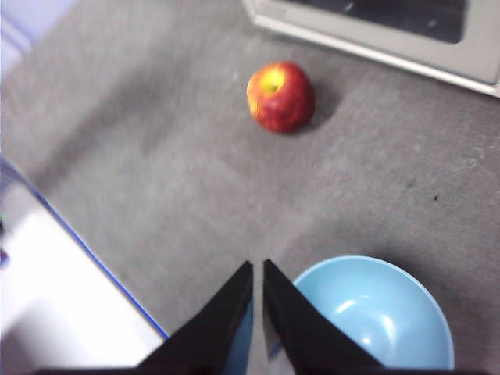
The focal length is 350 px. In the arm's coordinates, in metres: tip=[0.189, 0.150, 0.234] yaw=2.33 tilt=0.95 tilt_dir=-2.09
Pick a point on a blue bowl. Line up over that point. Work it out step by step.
Blue bowl: at (373, 301)
Spot straight below the gripper: (350, 342)
Gap right in the image ≈ 0.023 m
Gap up in the image ≈ 0.030 m
Image right, in the arm's axes = (cos(yaw), sin(yaw)) = (cos(2.33), sin(2.33)) = (-0.688, 0.725)
Image up, in the arm's axes = (-sin(yaw), cos(yaw)) = (-0.725, -0.688)
Move = gap right × image right + gap up × image up = 0.023 × (-0.688, 0.725) + 0.030 × (-0.725, -0.688) = (-0.038, -0.004) m
New position = tip + move = (0.189, 0.150) + (-0.038, -0.004) = (0.151, 0.146) m
Distance to move = √((-0.038)² + (-0.004)²) = 0.038 m
Already lined up (within 0.02 m)? 0.038 ≥ 0.02, so no
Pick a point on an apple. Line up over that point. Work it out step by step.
Apple: at (280, 91)
Spot straight below the gripper: (350, 342)
Gap right in the image ≈ -0.031 m
Gap up in the image ≈ 0.224 m
Image right, in the arm's axes = (cos(yaw), sin(yaw)) = (cos(2.33), sin(2.33)) = (-0.688, 0.725)
Image up, in the arm's axes = (-sin(yaw), cos(yaw)) = (-0.725, -0.688)
Move = gap right × image right + gap up × image up = -0.031 × (-0.688, 0.725) + 0.224 × (-0.725, -0.688) = (-0.141, -0.177) m
New position = tip + move = (0.189, 0.150) + (-0.141, -0.177) = (0.048, -0.027) m
Distance to move = √((-0.141)² + (-0.177)²) = 0.226 m
Already lined up (within 0.02 m)? 0.226 ≥ 0.02, so no
